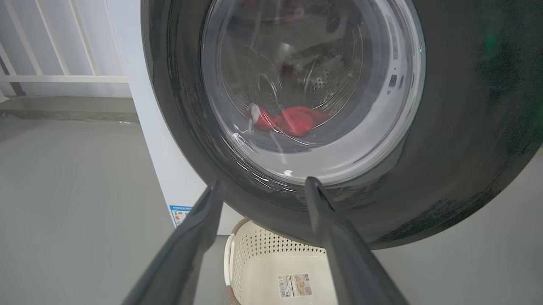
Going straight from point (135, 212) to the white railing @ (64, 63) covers 102cm.
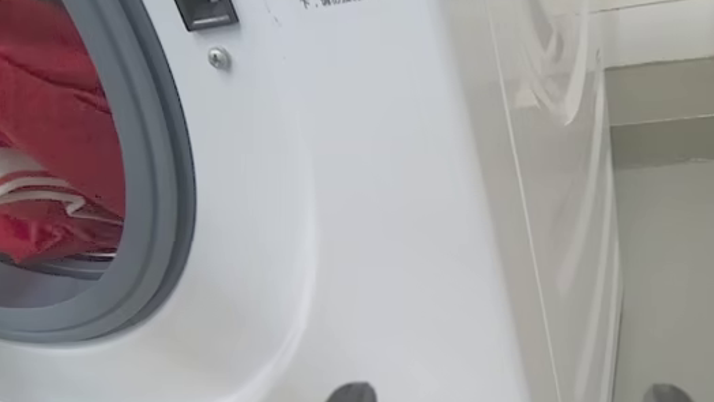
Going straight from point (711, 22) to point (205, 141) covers 81cm.
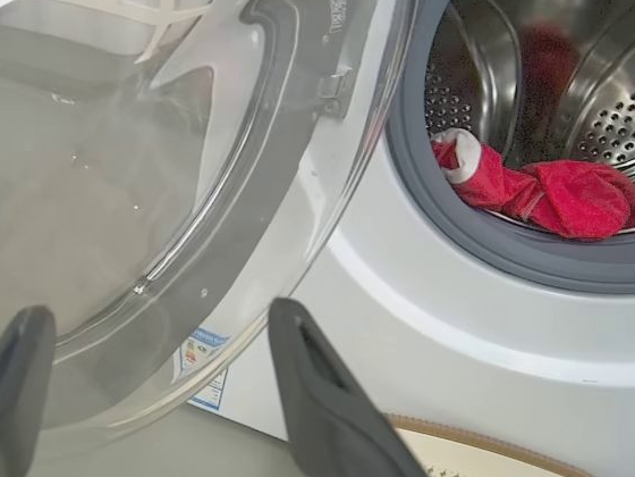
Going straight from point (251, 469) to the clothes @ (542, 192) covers 38cm.
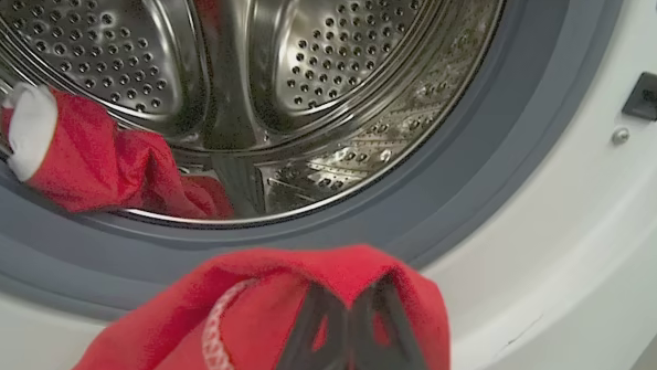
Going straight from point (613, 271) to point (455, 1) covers 33cm.
